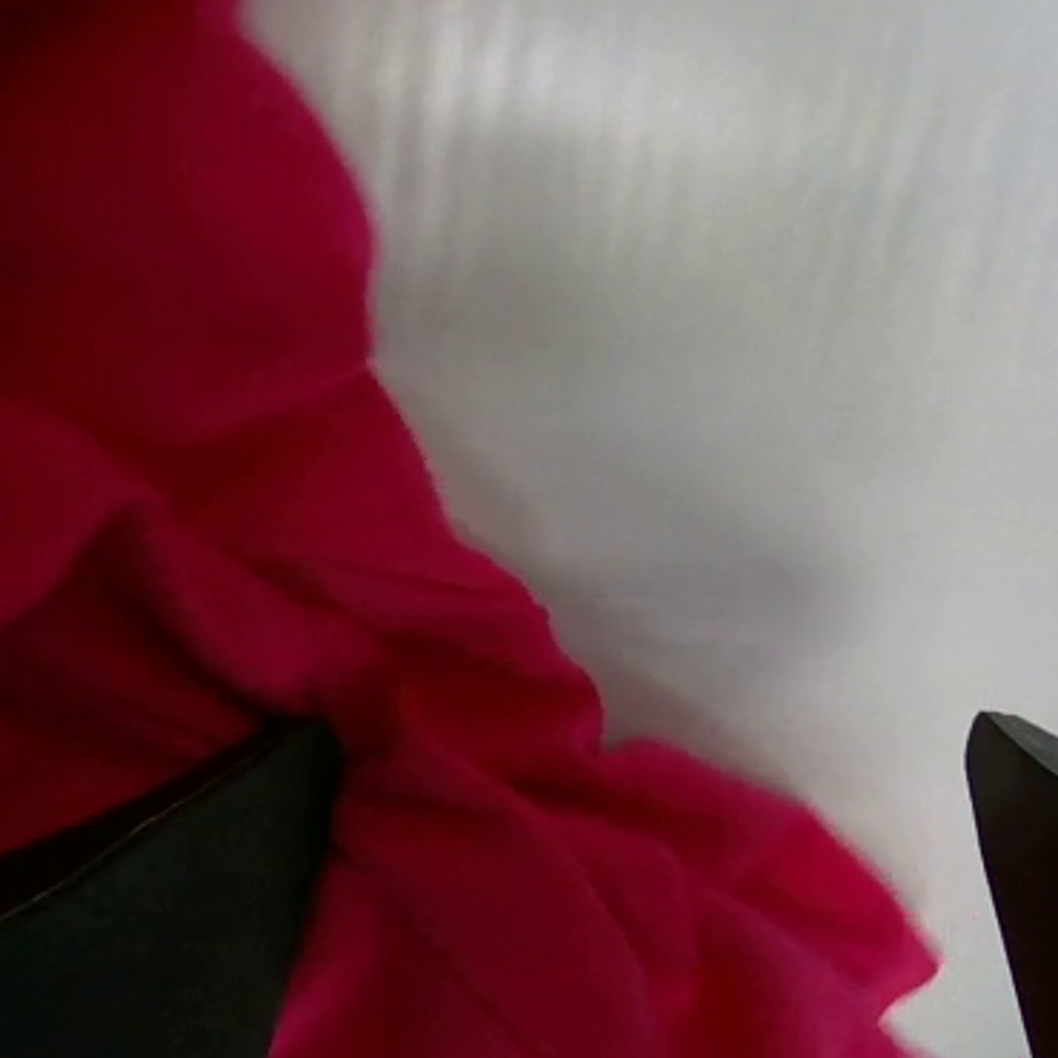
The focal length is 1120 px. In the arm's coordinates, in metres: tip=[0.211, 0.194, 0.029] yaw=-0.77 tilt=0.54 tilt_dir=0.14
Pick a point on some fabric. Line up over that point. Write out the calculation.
Fabric: at (90, 504)
Spot straight below the gripper: (601, 677)
Offset right in the picture ≈ -0.059 m
Offset up in the picture ≈ 0.043 m
Picture right, in the arm's axes = (cos(yaw), sin(yaw)) = (cos(-0.77), sin(-0.77)) = (0.718, -0.696)
Picture up, in the arm's axes = (-sin(yaw), cos(yaw)) = (0.696, 0.718)
Move = offset right * picture right + offset up * picture up = -0.059 * (0.718, -0.696) + 0.043 * (0.696, 0.718) = (-0.012, 0.072) m
Target = tip + move = (0.211, 0.194) + (-0.012, 0.072) = (0.199, 0.266) m
Distance to move = sqrt((-0.012)^2 + 0.072^2) = 0.073 m
Lined up already (within 0.02 m)? 0.073 >= 0.02, so no
